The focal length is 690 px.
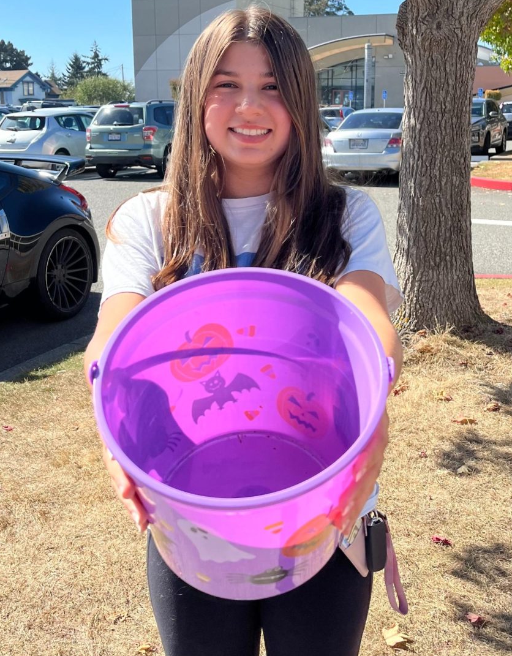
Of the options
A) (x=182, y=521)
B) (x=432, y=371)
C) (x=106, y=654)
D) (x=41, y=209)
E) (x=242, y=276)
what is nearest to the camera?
(x=182, y=521)

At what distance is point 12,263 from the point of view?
5.73 meters

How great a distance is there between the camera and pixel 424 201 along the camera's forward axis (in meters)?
4.79

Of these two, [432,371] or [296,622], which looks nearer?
[296,622]

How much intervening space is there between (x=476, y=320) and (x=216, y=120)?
12.7 ft

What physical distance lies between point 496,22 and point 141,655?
1563cm

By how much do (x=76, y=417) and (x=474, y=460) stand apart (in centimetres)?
232

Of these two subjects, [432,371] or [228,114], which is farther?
[432,371]

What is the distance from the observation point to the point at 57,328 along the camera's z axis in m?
6.22

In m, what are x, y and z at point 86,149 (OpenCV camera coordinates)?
(-4.13, -4.36, 16.77)

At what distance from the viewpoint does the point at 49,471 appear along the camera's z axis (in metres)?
3.62

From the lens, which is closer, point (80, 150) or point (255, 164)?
point (255, 164)

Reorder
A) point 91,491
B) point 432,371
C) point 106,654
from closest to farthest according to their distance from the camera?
point 106,654 → point 91,491 → point 432,371

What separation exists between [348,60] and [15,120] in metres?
34.2

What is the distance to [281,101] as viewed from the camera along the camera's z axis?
5.21 feet

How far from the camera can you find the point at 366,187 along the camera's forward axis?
46.2 feet

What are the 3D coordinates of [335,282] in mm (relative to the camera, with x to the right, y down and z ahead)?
(180, -103, 1556)

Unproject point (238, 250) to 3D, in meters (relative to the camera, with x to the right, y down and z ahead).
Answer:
(-0.04, -0.19, 1.67)

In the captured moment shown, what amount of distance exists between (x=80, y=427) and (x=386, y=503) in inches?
73.4

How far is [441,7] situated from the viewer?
4.45m

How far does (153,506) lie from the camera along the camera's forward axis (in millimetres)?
1193

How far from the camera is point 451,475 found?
3.46 metres

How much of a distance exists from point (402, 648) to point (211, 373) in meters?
1.49
